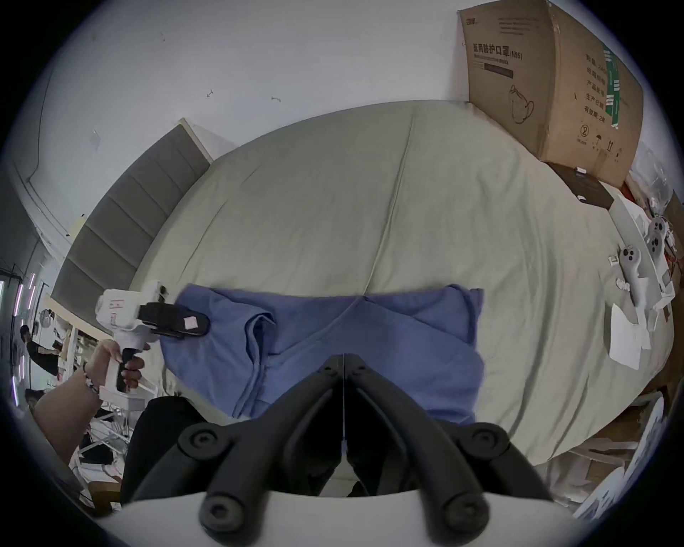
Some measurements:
- Which is closest to the camera between the spot at pixel x=376, y=354 and the spot at pixel x=188, y=387?
- The spot at pixel x=376, y=354.
- Which is closest to the camera between the spot at pixel x=399, y=258 and the spot at pixel x=429, y=355?
- The spot at pixel x=429, y=355.
- Which is closest to the camera between the spot at pixel x=318, y=280 and the spot at pixel x=359, y=139?
- The spot at pixel x=318, y=280.
- Report the depth value at the spot at pixel x=426, y=156. Roughly is fine.
- About 15 inches.
- Find the real distance, not the image one, between the spot at pixel x=376, y=354 and the spot at pixel x=188, y=387. Roughly is fine.
- About 13 inches.
- What is the distance between the spot at pixel x=359, y=139 and the spot at pixel x=426, y=156, measured point to point? Roughly is fine.
- About 9 inches.
- What is the direct line distance between the spot at pixel x=399, y=258 and the spot at pixel x=318, y=280? Roughly is fine.
- About 5 inches.
